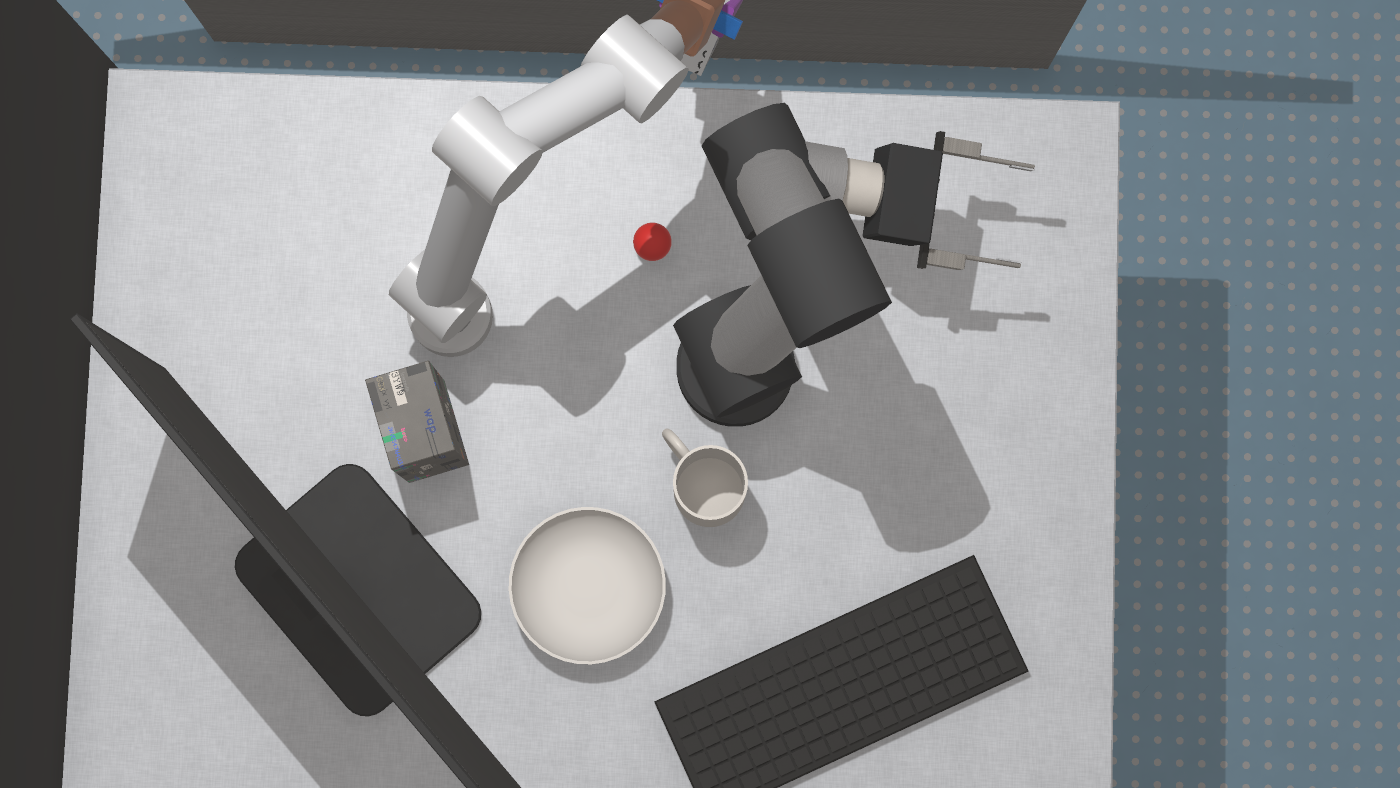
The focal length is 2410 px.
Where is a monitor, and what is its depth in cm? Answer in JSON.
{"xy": [359, 555], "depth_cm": 245.0}
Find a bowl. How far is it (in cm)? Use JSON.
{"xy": [587, 585], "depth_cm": 245.3}
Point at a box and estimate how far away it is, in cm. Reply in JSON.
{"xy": [417, 422], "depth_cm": 232.3}
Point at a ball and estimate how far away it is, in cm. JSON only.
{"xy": [652, 241], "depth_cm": 246.2}
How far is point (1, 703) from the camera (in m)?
2.207
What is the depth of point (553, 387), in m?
2.483
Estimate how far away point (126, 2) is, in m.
3.154
